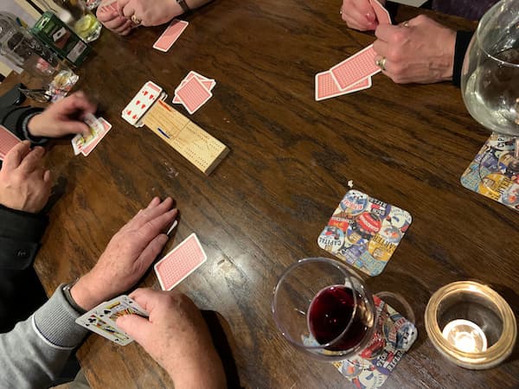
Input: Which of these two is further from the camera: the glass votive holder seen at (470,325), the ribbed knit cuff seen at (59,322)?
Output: the ribbed knit cuff
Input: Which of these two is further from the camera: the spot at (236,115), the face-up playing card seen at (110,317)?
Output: the spot at (236,115)
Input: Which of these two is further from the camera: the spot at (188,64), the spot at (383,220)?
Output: the spot at (188,64)
